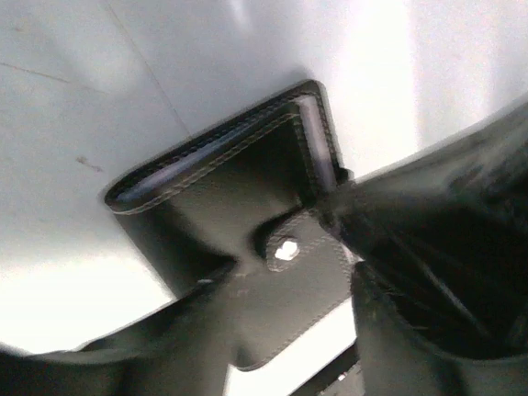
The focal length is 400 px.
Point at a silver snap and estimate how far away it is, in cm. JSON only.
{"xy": [287, 250], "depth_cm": 16.2}
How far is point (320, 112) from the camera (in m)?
0.147
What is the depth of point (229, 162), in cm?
13.2
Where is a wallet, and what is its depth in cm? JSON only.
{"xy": [212, 206], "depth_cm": 13.5}
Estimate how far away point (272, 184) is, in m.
0.145
